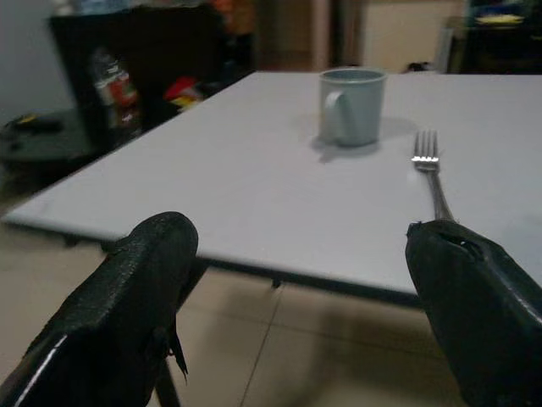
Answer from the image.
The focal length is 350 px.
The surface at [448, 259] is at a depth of 3.1 in.
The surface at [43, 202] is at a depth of 13.8 in.
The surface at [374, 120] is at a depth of 16.4 in.
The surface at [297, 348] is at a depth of 36.0 in.
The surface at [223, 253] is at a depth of 10.7 in.
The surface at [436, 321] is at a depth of 3.3 in.
